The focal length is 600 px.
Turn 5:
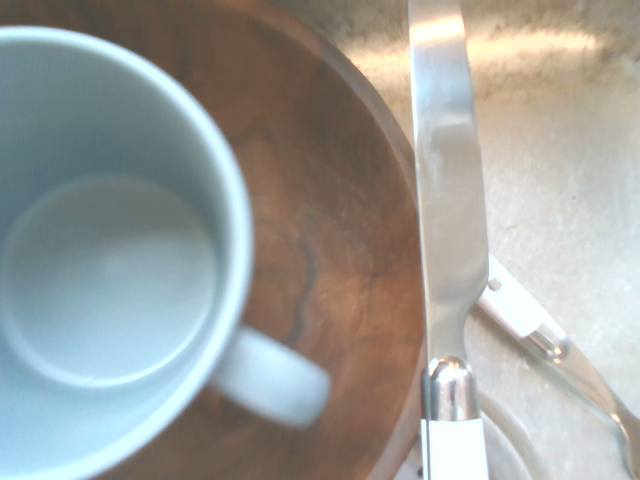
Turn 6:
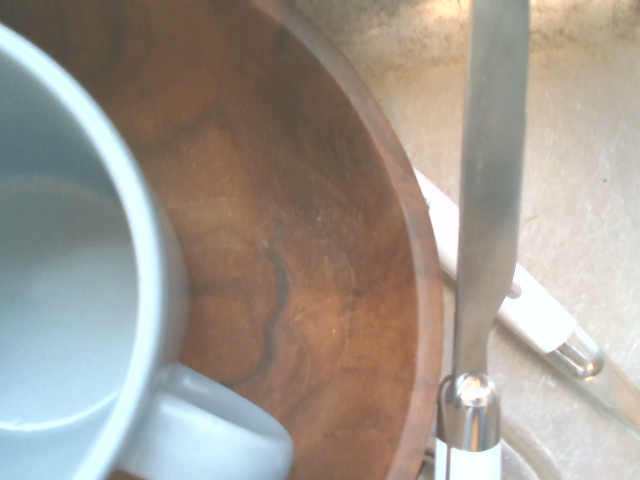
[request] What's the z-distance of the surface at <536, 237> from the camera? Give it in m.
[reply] 0.163
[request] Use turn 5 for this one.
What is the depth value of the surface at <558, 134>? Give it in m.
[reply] 0.206
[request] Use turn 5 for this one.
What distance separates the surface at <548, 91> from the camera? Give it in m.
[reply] 0.208
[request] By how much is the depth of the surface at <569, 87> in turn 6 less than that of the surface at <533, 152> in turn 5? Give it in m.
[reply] 0.036
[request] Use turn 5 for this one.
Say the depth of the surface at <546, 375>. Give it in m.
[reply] 0.189
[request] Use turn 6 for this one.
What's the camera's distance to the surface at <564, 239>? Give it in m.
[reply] 0.163
